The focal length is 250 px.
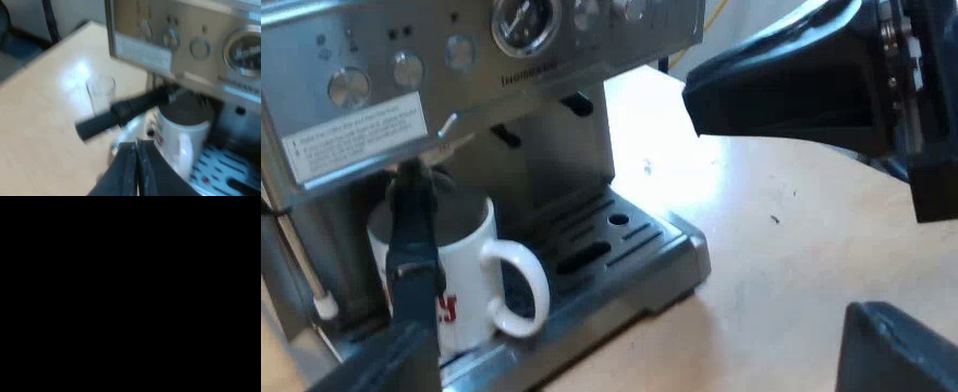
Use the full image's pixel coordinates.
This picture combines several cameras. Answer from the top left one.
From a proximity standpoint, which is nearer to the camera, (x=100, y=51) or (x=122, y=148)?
(x=122, y=148)

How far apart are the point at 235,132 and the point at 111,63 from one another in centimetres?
38.3

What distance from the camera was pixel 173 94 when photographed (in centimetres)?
30.9

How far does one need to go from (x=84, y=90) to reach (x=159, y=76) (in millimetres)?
349

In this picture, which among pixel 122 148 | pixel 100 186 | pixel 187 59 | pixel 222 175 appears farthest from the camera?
pixel 222 175

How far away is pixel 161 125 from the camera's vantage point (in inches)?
13.92

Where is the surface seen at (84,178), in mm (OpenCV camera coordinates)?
(-87, 134, 438)

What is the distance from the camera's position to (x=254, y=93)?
9.32 inches

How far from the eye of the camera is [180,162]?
324 millimetres

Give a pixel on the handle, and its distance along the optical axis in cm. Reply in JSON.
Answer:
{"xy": [122, 112], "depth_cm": 28.4}

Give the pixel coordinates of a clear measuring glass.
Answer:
(101,96)

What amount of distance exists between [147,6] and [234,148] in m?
0.29

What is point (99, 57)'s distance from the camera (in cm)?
69.5

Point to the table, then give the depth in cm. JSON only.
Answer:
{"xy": [44, 122], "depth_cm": 52.7}

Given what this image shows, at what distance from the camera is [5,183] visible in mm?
430

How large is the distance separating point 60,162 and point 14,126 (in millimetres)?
140

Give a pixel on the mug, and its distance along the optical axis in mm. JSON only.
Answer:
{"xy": [181, 137], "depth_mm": 334}

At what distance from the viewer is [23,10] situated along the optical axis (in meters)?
1.87

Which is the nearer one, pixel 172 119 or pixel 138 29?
pixel 138 29

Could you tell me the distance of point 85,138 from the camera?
0.899 feet

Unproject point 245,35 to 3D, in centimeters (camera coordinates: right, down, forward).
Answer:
(9.3, -5.6, 21.0)
